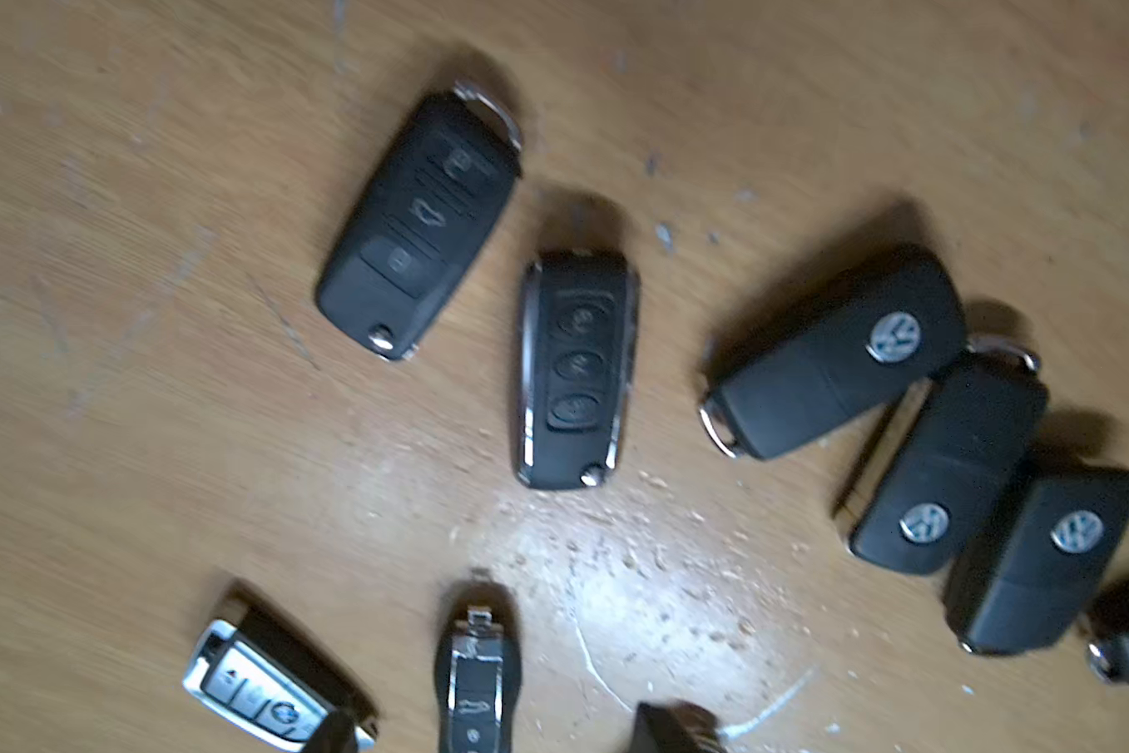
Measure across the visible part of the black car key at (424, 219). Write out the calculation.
Actual size ≈ 3.2 cm
Edge pixels: (367, 184), (477, 252)
Size in pixels = √((477 − 367)² + (252 − 184)²) = 129 px
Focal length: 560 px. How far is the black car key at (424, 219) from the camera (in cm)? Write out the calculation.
Depth = focal length × actual size ÷ size in pixels = 560 × 3.2 ÷ 129 = 13.9 cm
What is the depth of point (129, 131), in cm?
15.7
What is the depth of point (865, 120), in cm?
14.5
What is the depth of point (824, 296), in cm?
15.4
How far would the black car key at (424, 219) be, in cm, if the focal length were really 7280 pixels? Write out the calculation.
Depth = focal length × actual size ÷ size in pixels = 7280 × 3.2 ÷ 129 = 180.6 cm
